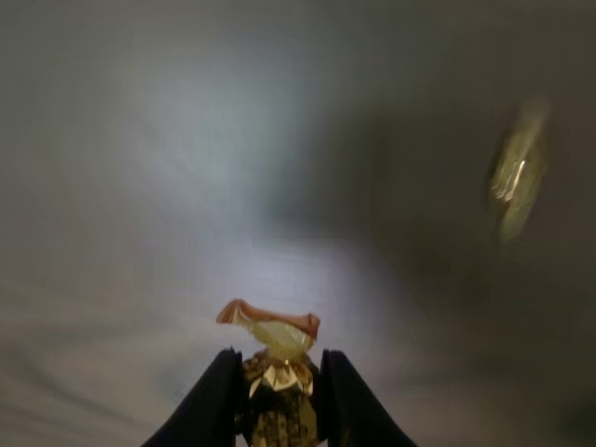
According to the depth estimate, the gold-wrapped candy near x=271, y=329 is 0.087 meters from the camera.
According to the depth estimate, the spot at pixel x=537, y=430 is 0.226 meters from the camera.
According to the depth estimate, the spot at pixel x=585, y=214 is 0.203 meters from the camera.
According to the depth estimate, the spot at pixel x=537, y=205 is 0.203 meters from the camera.
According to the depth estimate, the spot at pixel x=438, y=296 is 0.215 meters from the camera.
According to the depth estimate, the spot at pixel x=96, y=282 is 0.223 meters from the camera.
